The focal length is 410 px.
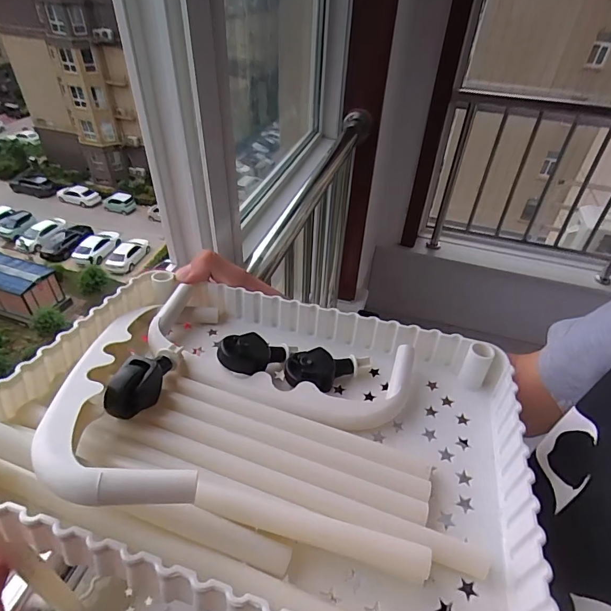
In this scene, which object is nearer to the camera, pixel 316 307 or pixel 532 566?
pixel 532 566

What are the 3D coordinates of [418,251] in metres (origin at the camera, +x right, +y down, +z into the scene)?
(0.560, -0.265, 2.029)

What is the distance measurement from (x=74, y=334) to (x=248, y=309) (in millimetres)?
123

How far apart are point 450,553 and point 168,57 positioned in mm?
520

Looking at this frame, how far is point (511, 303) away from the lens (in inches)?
78.96

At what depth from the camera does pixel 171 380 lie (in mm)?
266

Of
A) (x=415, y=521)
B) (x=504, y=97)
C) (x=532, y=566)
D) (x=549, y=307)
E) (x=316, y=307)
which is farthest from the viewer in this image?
(x=549, y=307)

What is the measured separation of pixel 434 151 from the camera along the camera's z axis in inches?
75.46

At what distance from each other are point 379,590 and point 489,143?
83.38 inches

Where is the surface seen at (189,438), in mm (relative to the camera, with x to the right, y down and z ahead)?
(-65, 75, 235)

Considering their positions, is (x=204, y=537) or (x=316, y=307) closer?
(x=204, y=537)

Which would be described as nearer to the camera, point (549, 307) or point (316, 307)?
point (316, 307)

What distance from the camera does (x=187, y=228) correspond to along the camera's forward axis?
62.7 centimetres

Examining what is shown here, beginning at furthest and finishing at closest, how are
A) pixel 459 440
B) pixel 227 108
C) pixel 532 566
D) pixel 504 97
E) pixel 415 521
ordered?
pixel 504 97 > pixel 227 108 > pixel 459 440 > pixel 415 521 > pixel 532 566

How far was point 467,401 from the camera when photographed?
0.289 metres

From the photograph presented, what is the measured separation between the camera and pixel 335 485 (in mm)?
224

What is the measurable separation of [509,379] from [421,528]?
0.114m

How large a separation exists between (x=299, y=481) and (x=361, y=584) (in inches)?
2.15

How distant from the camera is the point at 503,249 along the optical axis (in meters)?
2.012

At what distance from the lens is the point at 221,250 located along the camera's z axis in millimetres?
657

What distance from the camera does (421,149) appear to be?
1.919 m

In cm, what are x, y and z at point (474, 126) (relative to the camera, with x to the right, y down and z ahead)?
(74.6, -79.2, 180.4)

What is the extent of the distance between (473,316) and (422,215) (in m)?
0.584
